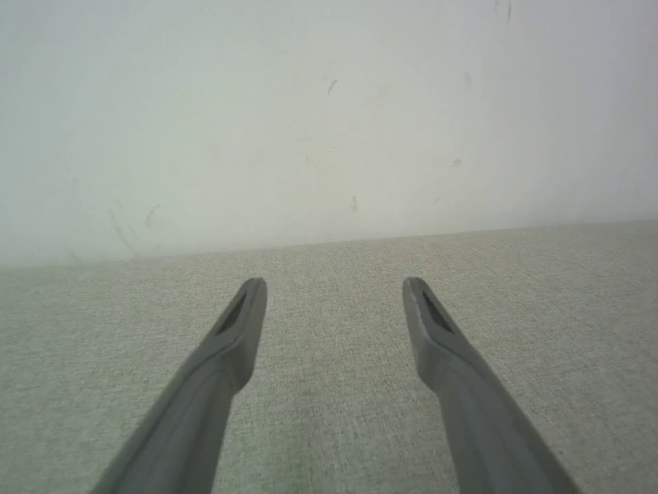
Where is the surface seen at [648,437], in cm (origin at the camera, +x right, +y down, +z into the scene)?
(13.0, 7.8, 12.6)

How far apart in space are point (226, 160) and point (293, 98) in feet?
0.30

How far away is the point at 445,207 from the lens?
422 millimetres

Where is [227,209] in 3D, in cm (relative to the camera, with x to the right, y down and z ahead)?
(-11.0, -4.1, 37.2)

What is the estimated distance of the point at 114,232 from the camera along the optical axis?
36.1 cm

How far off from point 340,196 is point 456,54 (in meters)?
0.19

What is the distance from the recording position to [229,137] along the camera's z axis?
33.2 centimetres

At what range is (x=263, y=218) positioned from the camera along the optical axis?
0.38 metres

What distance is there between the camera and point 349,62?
0.32 metres

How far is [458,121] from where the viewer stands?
1.201 ft

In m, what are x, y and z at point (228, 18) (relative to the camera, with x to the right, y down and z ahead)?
(-0.085, -0.193, 0.280)

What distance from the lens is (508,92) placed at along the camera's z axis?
35.8cm

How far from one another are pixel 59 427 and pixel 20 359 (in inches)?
2.74

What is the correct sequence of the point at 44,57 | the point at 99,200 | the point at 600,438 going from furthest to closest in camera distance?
the point at 99,200 → the point at 44,57 → the point at 600,438

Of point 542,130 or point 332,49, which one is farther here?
point 542,130

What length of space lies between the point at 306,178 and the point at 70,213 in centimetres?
23.9

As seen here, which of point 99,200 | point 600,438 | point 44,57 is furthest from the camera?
point 99,200

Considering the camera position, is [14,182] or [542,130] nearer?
[14,182]

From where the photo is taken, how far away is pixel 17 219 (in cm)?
33.4

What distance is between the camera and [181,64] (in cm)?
29.2

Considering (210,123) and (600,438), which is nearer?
(600,438)

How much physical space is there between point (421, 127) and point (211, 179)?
0.23 meters

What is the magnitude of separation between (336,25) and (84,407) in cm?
33.1
